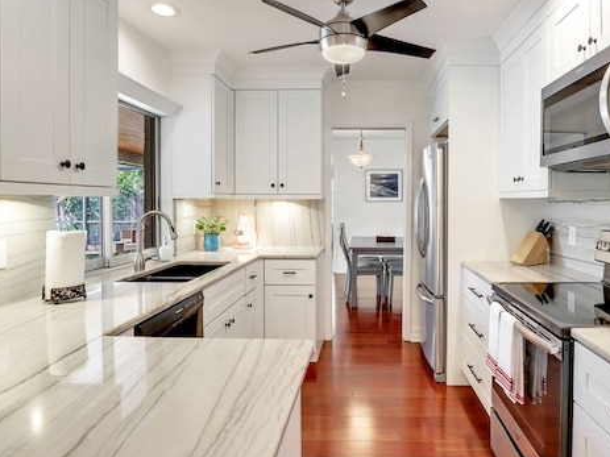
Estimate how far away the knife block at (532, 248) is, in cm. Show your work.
Endpoints: (510, 256), (548, 256)
Real size ~ 25.6 cm
Size in pixels = 548 - 510 = 38 px
Focal length ~ 400 px
Depth = focal length * real size / size in pixels = 400 * 25.6 / 38 = 269.5 cm
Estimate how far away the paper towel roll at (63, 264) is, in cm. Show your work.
Endpoints: (51, 230), (48, 299)
Real size ~ 28.2 cm
Size in pixels = sqrt((51 - 48)**2 + (299 - 230)**2) = 69 px
Depth = focal length * real size / size in pixels = 400 * 28.2 / 69 = 163.5 cm
